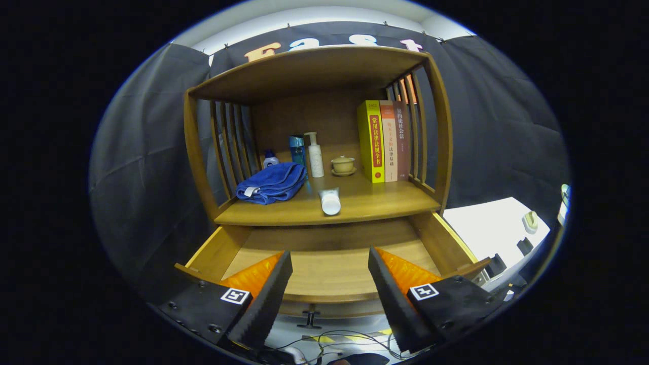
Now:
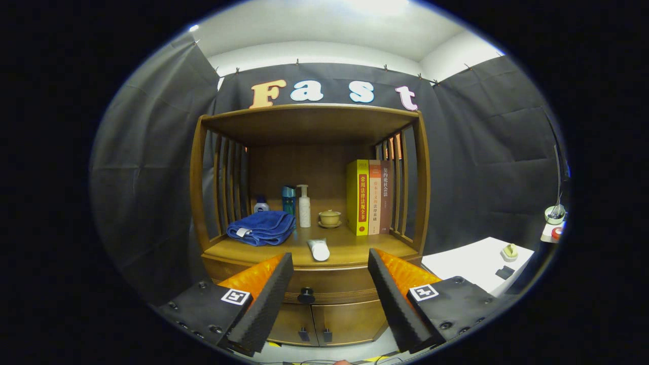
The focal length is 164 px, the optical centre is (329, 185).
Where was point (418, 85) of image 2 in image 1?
[423, 40]
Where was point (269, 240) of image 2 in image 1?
[278, 195]
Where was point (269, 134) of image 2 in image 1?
[265, 87]
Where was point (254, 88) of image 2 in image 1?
[248, 55]
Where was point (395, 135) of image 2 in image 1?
[406, 76]
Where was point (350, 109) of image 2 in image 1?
[349, 48]
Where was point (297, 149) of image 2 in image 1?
[301, 99]
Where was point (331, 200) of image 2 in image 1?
[343, 145]
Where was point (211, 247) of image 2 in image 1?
[220, 214]
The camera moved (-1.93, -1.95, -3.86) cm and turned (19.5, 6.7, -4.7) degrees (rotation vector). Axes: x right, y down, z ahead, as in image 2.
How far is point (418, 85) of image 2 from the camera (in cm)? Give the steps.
Match in image 1: (423, 40)
Lens distortion: too large to triangulate
Depth by eye ≈ 104.7 cm
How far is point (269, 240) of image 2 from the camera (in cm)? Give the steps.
Match in image 1: (278, 195)
Lens distortion: too large to triangulate
Depth by eye ≈ 39.7 cm
